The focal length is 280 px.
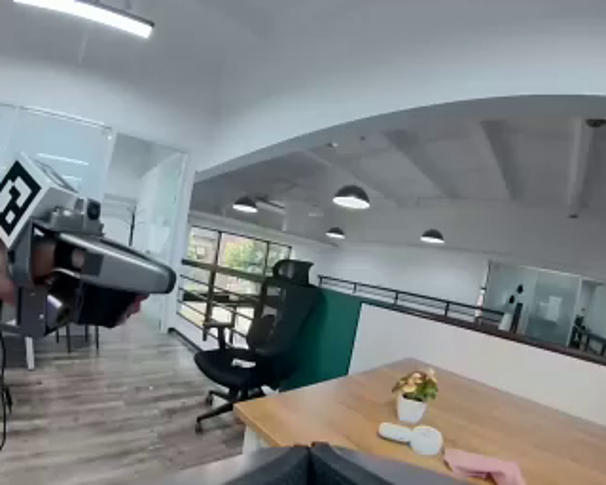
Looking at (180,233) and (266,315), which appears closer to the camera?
(266,315)

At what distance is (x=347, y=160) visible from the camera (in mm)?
5604

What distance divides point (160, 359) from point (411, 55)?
325.3cm

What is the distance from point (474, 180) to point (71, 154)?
6339 mm

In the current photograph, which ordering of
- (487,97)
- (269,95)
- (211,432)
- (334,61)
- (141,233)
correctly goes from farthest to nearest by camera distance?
(141,233)
(269,95)
(334,61)
(211,432)
(487,97)

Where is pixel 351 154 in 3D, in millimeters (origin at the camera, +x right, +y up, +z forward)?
(888, 1672, 5385)

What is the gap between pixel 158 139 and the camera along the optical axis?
3234 millimetres

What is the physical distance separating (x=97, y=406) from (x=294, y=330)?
144.7cm

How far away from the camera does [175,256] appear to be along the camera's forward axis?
3471mm

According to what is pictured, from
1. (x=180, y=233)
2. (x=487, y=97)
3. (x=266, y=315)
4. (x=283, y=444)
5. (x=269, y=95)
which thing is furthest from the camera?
(x=180, y=233)

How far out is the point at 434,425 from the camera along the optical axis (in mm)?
616

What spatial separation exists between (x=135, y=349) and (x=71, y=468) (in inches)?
72.13

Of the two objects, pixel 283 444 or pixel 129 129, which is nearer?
pixel 283 444

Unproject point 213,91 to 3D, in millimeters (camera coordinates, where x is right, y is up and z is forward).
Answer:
(-1146, 1968, 3561)

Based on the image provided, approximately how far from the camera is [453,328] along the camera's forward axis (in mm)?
1176

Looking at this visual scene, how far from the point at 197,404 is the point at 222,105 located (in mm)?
3449

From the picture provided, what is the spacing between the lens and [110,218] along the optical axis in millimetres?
4182

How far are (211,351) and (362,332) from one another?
39.71 inches

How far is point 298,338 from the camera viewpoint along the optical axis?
179.0 centimetres

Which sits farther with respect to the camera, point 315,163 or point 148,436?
point 315,163

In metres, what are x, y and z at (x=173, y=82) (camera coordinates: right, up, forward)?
(-1.540, 1.972, 3.221)

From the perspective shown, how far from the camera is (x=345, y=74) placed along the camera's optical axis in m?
2.094

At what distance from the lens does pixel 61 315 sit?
9.22 inches
